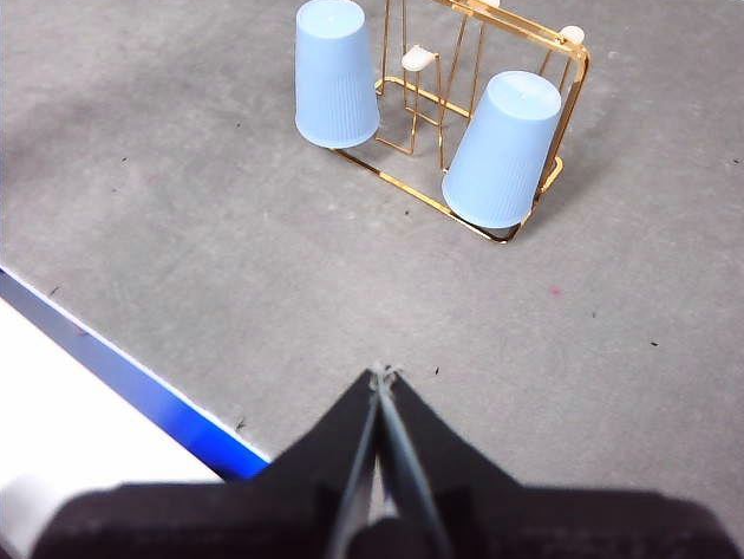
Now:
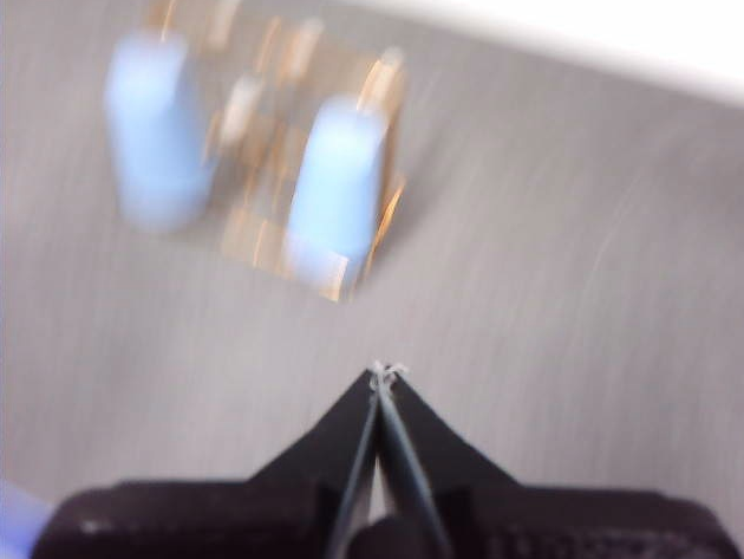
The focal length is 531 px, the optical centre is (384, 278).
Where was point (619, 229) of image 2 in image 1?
out of view
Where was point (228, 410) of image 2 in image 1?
[369, 328]
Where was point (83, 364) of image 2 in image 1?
[248, 260]
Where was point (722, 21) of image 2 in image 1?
out of view
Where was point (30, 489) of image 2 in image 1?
[193, 361]
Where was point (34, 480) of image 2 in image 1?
[198, 353]
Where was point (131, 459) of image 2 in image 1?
[280, 353]
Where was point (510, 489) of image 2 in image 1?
on the gripper
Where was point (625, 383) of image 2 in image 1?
out of view
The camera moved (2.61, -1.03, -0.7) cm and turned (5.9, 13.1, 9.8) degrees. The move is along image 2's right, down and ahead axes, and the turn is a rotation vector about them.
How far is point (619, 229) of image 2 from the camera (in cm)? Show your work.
Match in image 1: out of view, so can't triangulate
Estimated depth ≈ 61.3 cm
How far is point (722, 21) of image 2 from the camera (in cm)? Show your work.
Match in image 1: out of view, so can't triangulate
Estimated depth ≈ 69.7 cm
